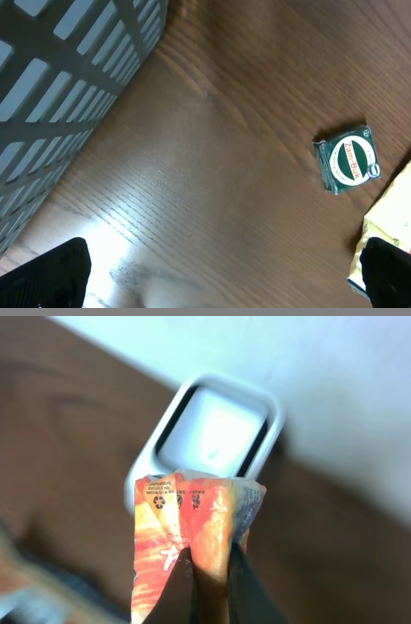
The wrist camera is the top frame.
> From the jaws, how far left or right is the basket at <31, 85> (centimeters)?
7.8cm left, more or less.
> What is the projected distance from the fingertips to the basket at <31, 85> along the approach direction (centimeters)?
Close to 4.4cm.
